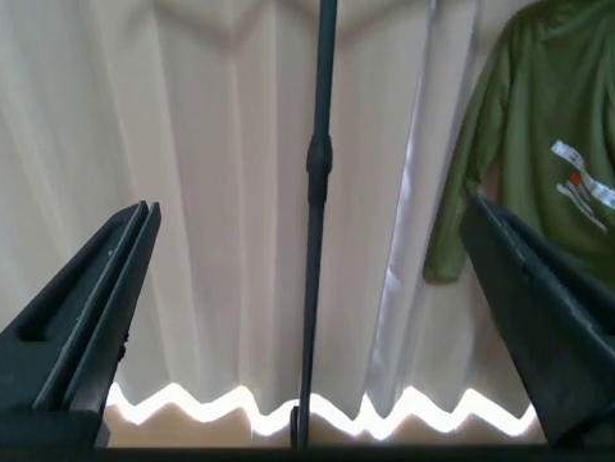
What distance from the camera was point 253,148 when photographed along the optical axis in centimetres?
72.0

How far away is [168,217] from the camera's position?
792mm

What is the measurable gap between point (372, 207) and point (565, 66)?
366 millimetres

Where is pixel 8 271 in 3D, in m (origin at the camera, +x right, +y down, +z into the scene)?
(-0.650, 0.088, 0.855)

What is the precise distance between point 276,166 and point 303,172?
0.049 meters

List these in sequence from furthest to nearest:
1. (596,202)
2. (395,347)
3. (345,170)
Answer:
(395,347), (345,170), (596,202)

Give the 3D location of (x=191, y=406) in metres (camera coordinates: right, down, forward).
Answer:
(-0.321, 0.484, 1.126)

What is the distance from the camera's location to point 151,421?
1.099 m

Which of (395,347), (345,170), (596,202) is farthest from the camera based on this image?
(395,347)

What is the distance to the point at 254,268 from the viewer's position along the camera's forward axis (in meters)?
0.862

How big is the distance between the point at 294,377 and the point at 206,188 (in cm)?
56.1

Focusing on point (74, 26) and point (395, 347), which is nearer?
point (74, 26)

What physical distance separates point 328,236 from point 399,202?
0.150 metres

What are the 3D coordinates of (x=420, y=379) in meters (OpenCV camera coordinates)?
(0.280, 0.369, 1.056)

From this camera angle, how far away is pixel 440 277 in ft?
2.898

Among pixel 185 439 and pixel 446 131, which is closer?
pixel 446 131

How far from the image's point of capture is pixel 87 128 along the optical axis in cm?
68.6

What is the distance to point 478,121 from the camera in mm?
718

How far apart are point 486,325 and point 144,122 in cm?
85.8

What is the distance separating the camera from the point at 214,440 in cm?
107.3

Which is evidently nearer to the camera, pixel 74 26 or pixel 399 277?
pixel 74 26

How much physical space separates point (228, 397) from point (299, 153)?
0.716 metres

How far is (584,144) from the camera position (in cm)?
62.1
